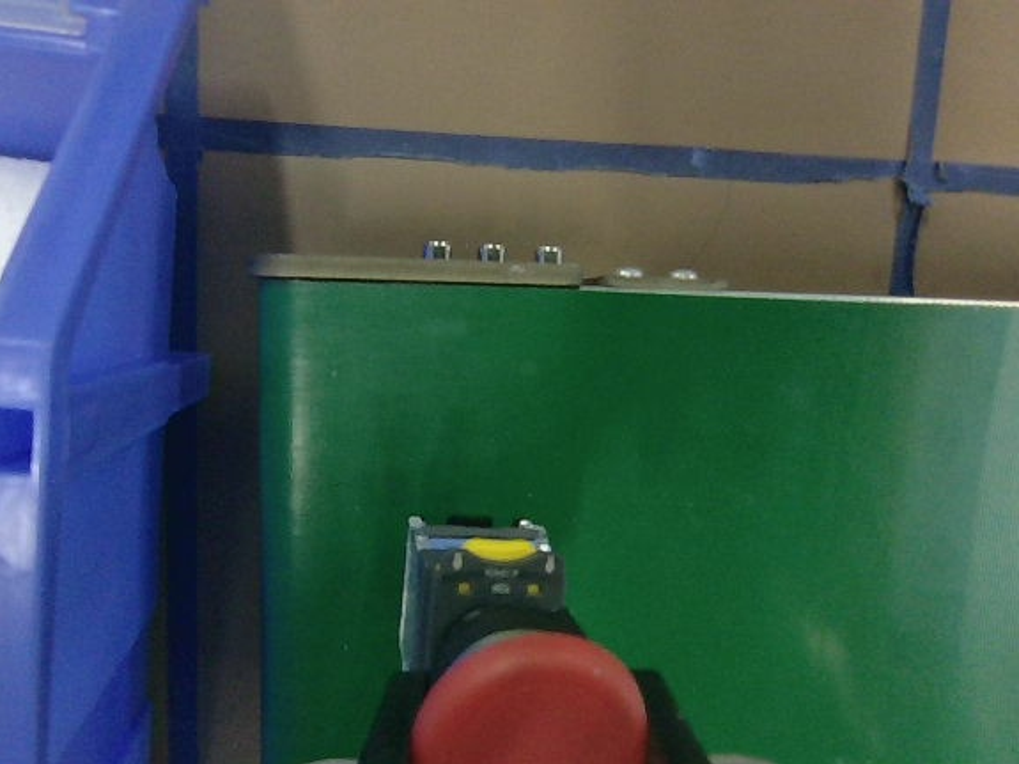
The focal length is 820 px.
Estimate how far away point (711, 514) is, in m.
0.217
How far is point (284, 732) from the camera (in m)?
0.213
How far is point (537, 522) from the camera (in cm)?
21.2
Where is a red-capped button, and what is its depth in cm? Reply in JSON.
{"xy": [532, 727], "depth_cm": 12.3}
